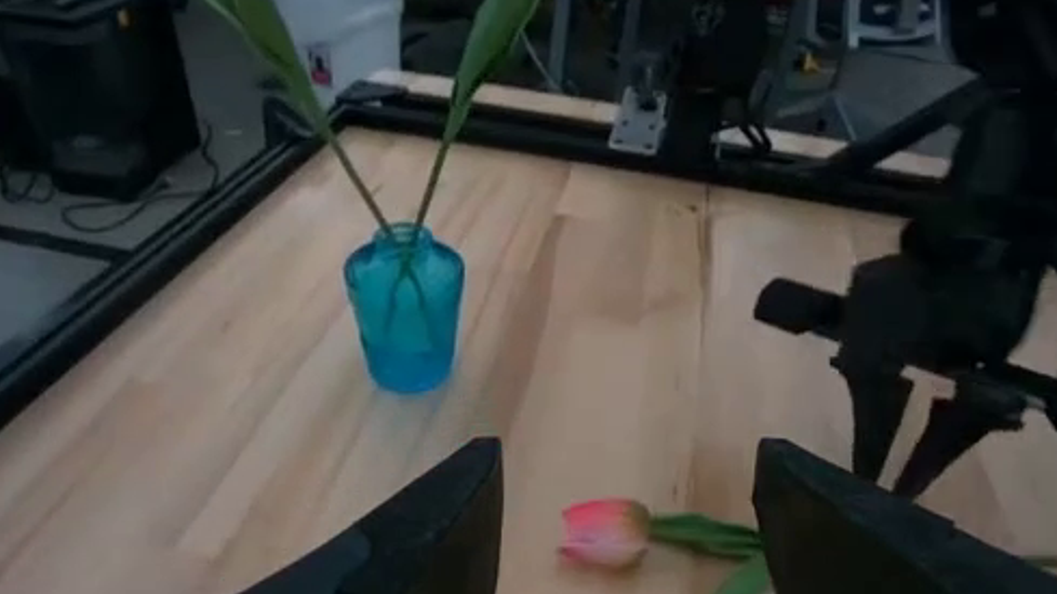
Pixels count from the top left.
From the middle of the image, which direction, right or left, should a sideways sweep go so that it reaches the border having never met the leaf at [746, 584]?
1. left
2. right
1
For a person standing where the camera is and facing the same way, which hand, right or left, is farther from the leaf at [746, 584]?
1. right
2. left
2
